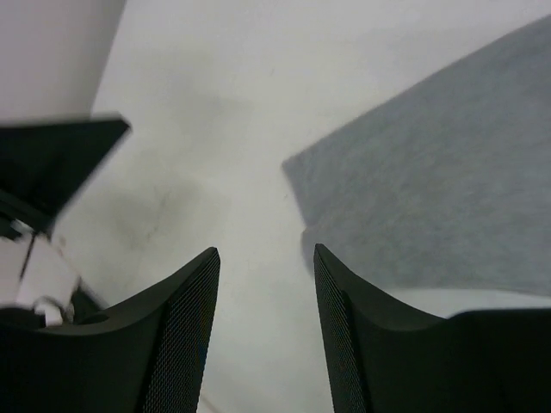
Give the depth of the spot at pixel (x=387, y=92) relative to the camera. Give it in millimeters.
272mm
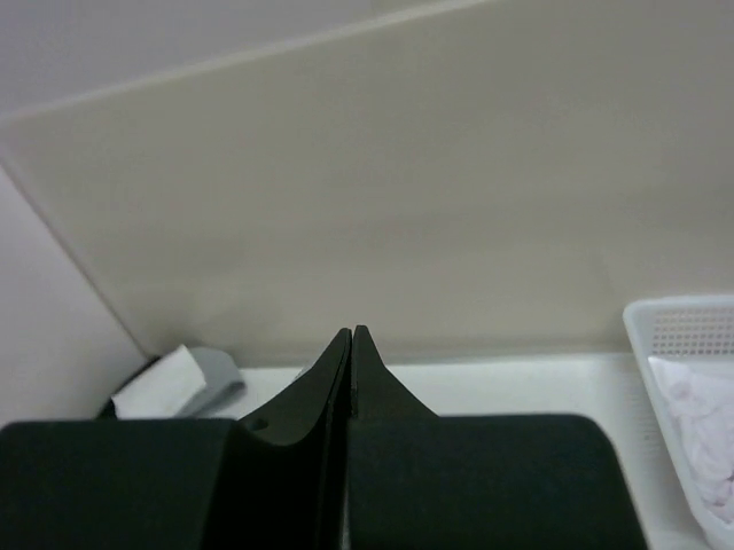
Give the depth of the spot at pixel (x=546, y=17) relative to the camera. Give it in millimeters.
463mm
